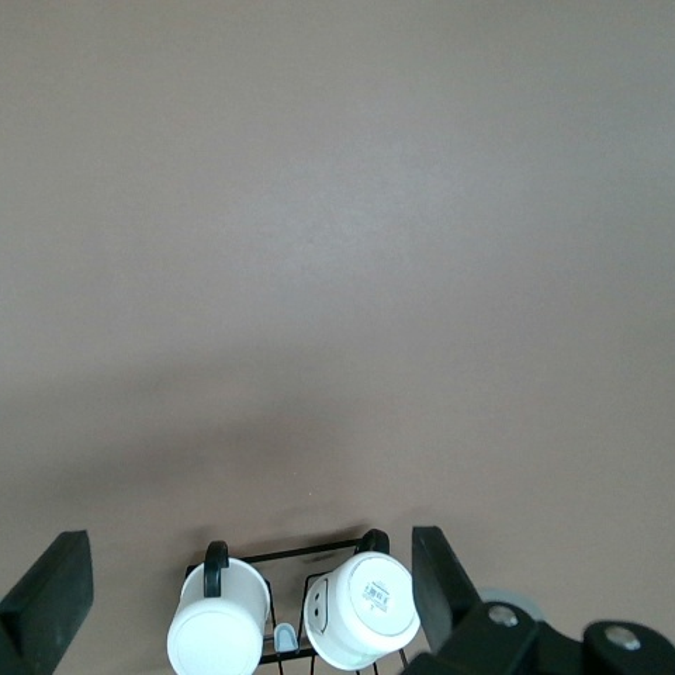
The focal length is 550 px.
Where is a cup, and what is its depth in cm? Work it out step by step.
Location: (215, 639)
Opposite edges: (179, 604), (266, 620)
Size in pixels = sqrt((266 - 179)^2 + (620 - 604)^2) = 88 px
Physical size: about 8.6 cm
Distance = focal length * physical size / size in pixels = 550 * 8.6 / 88 = 53.8 cm
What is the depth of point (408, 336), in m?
0.613
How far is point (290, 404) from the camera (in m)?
0.621
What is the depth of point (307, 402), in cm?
62.1
